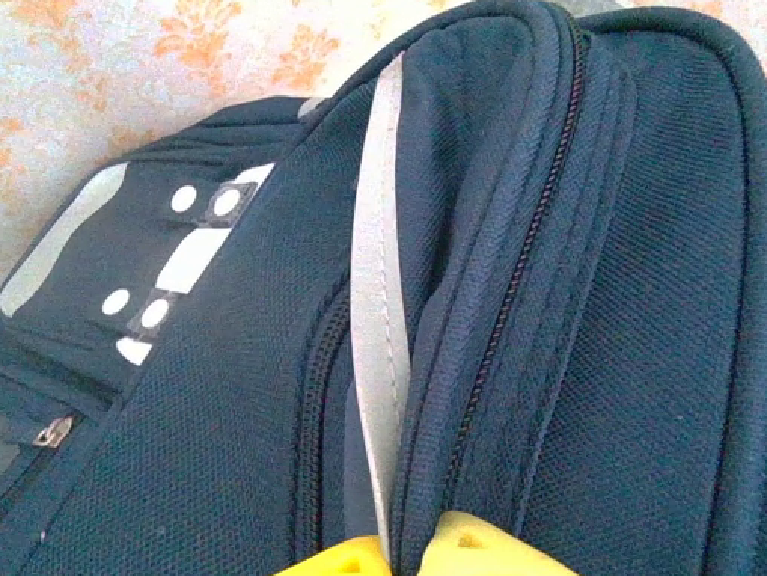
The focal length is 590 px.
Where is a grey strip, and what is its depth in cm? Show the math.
Position in the image: (104, 186)
Opposite edges: (2, 310), (119, 165)
Size in the image = √((119 - 2)² + (310 - 165)²) = 186 px
Real size ≈ 11.0 cm
Distance from the camera = focal length · real size / size in the image = 590 · 11.0 / 186 = 34.9 cm
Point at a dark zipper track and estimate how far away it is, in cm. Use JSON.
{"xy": [488, 353], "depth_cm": 9.5}
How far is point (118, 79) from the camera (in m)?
0.333
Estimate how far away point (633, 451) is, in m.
0.100
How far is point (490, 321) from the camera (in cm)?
9.5
